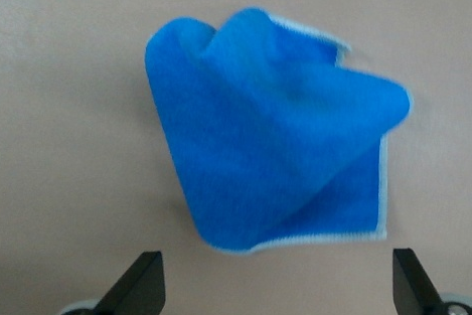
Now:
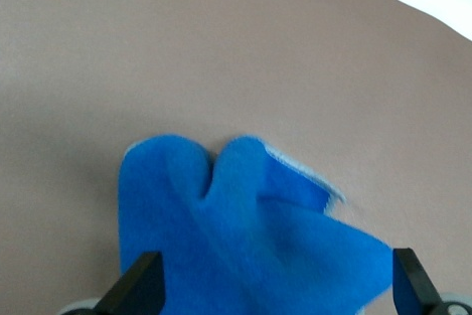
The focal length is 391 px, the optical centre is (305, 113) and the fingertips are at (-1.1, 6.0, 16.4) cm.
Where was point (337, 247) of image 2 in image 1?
[346, 87]
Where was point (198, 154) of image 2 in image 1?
[204, 27]
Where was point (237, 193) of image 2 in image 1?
[237, 46]
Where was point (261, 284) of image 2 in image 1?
[271, 116]
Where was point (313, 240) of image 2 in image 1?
[322, 84]
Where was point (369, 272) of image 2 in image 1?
[378, 104]
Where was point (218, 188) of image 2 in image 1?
[218, 42]
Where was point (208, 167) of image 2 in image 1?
[212, 33]
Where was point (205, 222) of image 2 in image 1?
[211, 70]
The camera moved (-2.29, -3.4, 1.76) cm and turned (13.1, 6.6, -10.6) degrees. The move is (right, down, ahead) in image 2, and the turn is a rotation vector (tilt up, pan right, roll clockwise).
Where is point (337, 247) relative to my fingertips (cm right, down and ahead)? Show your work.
Same point in image 1: (346, 87)
Lens distortion: small
Without the rotation = (346, 87) rotated by (-13.1, -6.6, 10.6) degrees = (297, 180)
Disparity in y = 180 - 247 = -67 px
Pixels from centre = 180 - 113 = 67 px
Depth = (focal length * move down - pixels from centre * move ahead) / disparity = (391 * (-3.4) - 67 * 1.76) / (-67) = (-1329.4 - 117.92) / (-67) = -1447.32 / (-67) = 21.6 cm
Right of the camera = (x - centre x) * depth / focal length = (337 - 305) * 21.6 / 391 = 1.8 cm
Down from the camera = (y - centre y) * depth / focal length = (247 - 113) * 21.6 / 391 = 7.4 cm
From the fingertips = (right, down, depth) - fingertips = (1.8, 7.4, 21.6) - (-1.1, 6.0, 16.4) = (2.9, 1.4, 5.2) cm
Is that point where the fingertips would close? no
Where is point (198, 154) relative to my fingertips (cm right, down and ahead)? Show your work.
Same point in image 1: (204, 27)
Lens distortion: small
Without the rotation = (204, 27) rotated by (-13.1, -6.6, 10.6) degrees = (168, 95)
Disparity in y = 95 - 154 = -59 px
Pixels from centre = 95 - 113 = -18 px
Depth = (focal length * move down - pixels from centre * move ahead) / disparity = (391 * (-3.4) - (-18) * 1.76) / (-59) = (-1329.4 - (-31.68)) / (-59) = -1297.72 / (-59) = 22.0 cm
Right of the camera = (x - centre x) * depth / focal length = (198 - 305) * 22.0 / 391 = -6.0 cm
Down from the camera = (y - centre y) * depth / focal length = (154 - 113) * 22.0 / 391 = 2.3 cm
From the fingertips = (right, down, depth) - fingertips = (-6.0, 2.3, 22.0) - (-1.1, 6.0, 16.4) = (-4.9, -3.7, 5.6) cm
Is that point where the fingertips would close? no
